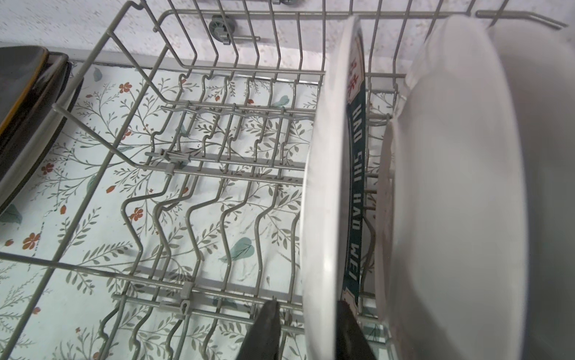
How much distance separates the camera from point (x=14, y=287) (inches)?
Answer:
Around 9.9 inches.
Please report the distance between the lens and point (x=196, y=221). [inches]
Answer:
Maybe 9.8 inches.
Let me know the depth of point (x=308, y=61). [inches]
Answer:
Approximately 12.2 inches.
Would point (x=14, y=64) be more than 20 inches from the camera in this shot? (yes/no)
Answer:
No
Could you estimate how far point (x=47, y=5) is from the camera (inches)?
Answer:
Approximately 15.0 inches.
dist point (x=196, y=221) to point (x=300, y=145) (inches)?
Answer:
I get 5.0 inches.
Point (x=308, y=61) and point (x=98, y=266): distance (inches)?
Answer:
It comes to 12.0 inches.
